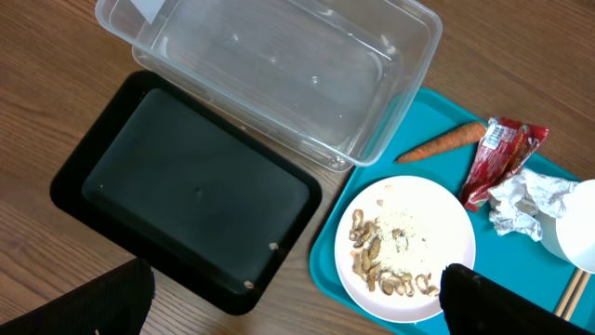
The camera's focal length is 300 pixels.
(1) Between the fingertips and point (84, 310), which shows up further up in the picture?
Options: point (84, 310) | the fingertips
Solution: the fingertips
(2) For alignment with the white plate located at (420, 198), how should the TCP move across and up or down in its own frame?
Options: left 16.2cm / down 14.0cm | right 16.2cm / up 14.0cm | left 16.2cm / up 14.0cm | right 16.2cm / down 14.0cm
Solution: right 16.2cm / down 14.0cm
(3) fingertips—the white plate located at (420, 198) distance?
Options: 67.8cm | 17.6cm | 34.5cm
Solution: 34.5cm
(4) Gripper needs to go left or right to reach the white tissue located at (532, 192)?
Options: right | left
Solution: right
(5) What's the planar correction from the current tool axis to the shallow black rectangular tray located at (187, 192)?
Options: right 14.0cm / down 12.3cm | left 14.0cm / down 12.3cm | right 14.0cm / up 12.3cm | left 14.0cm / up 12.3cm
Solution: left 14.0cm / down 12.3cm
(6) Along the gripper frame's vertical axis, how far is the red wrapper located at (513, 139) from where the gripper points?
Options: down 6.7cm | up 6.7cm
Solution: down 6.7cm
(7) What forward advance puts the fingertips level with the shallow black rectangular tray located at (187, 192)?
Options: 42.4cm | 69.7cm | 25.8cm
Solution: 25.8cm
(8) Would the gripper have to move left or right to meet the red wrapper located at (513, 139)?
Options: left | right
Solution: right
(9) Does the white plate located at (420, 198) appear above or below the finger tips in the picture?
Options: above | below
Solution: above
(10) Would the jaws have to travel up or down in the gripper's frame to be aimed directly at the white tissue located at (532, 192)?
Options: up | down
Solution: down
